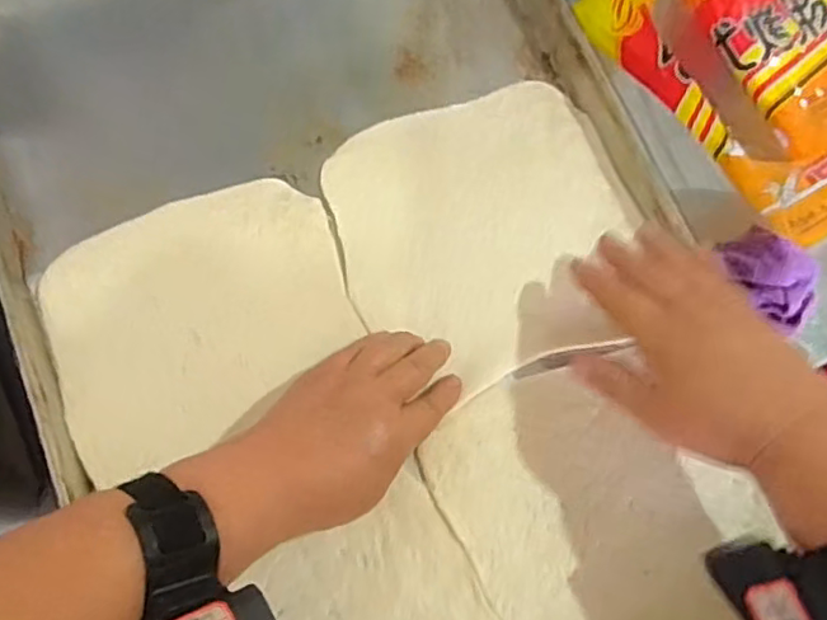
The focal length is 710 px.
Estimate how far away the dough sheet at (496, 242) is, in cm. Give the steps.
Opposite edges: (392, 119), (494, 387)
Actual span: about 18.5 cm
Span in pixels = sqrt((494 - 392)^2 + (387 - 119)^2) = 287 px
Distance = focal length * actual span / span in pixels = 710 * 18.5 / 287 = 45.8 cm
